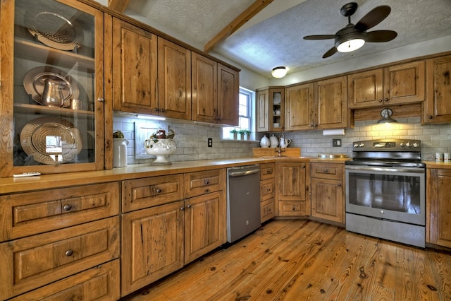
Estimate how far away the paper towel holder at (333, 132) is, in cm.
327.1
